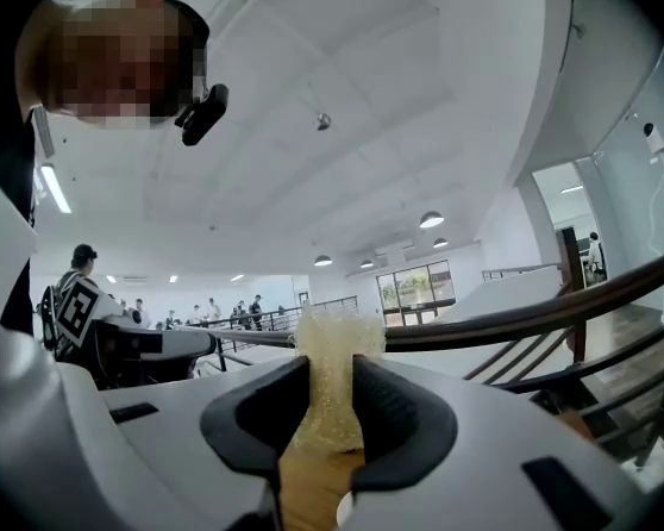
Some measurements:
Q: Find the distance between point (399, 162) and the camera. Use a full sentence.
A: The distance between the lens and point (399, 162) is 11.1 feet.
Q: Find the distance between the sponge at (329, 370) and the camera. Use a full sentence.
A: The distance between the lens and the sponge at (329, 370) is 0.3 feet.
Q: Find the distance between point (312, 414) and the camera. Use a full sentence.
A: The distance between the lens and point (312, 414) is 0.3 feet.
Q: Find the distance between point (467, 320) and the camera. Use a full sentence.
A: The distance between the lens and point (467, 320) is 1.4 feet.
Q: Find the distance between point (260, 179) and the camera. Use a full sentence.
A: The distance between the lens and point (260, 179) is 10.7 feet.
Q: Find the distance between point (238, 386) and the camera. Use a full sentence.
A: The distance between the lens and point (238, 386) is 0.2 feet.
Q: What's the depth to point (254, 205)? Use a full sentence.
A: Point (254, 205) is at a depth of 12.8 feet.
